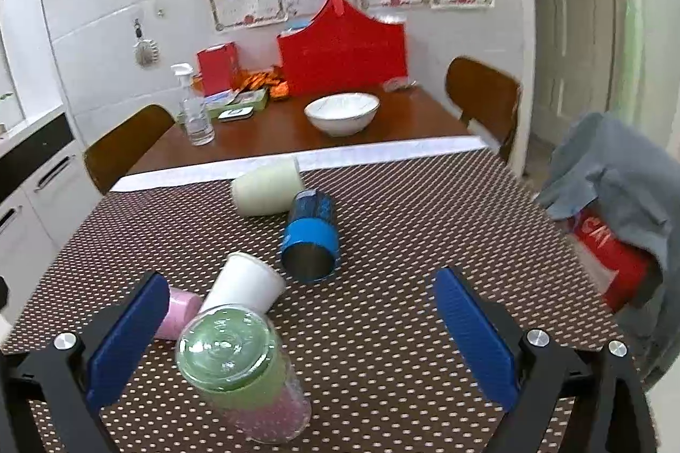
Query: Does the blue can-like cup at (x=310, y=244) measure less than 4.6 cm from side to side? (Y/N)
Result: N.
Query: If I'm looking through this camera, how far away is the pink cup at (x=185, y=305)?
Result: 31.4 cm.
